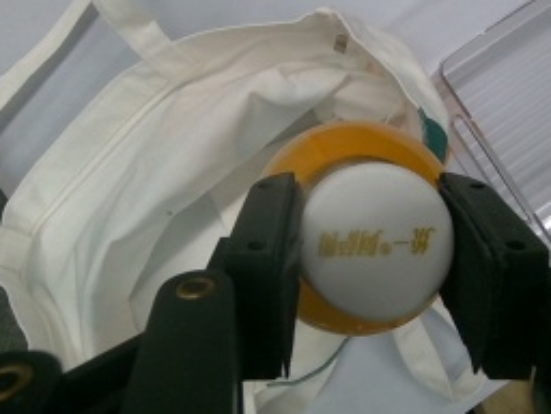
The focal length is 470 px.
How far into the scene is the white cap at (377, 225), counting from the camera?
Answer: ~3.6 inches
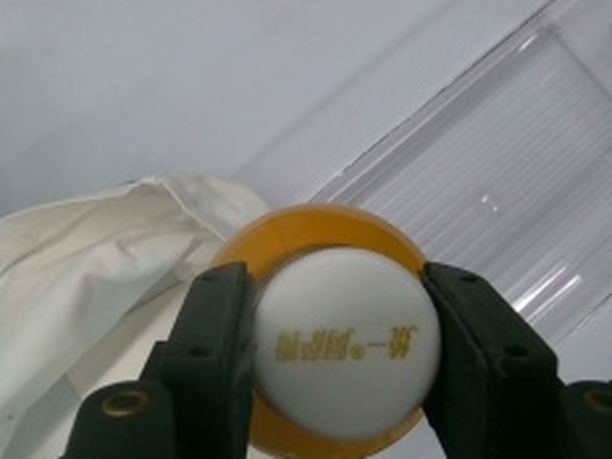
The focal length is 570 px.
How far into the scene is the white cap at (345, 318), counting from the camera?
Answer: ~3.6 inches
